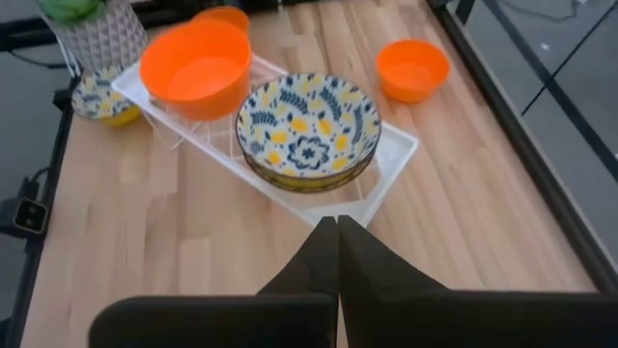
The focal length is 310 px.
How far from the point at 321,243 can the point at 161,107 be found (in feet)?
1.208

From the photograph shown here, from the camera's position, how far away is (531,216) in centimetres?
43.2

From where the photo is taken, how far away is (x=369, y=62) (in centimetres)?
58.8

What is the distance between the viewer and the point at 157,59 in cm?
35.1

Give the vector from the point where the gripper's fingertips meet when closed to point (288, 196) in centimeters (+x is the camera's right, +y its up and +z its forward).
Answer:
(-2.7, -0.1, 18.7)

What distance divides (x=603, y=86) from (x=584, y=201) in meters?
0.734

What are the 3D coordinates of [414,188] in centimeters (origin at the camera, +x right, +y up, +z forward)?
(16.1, -1.9, 46.2)

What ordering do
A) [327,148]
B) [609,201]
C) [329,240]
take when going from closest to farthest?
[329,240], [327,148], [609,201]

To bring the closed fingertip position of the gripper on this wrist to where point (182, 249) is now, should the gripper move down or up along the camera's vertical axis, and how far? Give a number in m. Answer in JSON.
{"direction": "down", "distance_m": 0.084}

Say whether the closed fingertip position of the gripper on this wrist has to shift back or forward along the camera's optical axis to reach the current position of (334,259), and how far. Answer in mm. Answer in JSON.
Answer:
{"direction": "back", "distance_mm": 36}

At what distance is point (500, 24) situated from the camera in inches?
74.34

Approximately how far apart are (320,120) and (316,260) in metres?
0.247

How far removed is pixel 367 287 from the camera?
0.220 ft

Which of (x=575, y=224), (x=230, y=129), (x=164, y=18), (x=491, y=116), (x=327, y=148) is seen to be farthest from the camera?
(x=164, y=18)

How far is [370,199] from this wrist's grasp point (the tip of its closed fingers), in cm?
19.1

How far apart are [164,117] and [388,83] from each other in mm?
343

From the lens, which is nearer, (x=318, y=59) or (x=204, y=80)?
(x=204, y=80)

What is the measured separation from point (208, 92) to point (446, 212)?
354mm

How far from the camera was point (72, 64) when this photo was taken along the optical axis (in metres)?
0.604

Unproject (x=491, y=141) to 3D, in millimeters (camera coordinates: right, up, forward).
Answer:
(295, 54, 493)

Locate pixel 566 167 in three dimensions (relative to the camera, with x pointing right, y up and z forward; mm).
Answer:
(1196, 38, 1423)

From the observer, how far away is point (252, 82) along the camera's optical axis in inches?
15.21

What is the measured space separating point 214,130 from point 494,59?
193.0cm

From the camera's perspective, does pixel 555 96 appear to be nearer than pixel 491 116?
No

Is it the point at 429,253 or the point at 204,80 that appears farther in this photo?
the point at 429,253

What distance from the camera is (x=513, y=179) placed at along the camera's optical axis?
0.460 metres

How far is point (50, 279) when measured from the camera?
1.398 ft
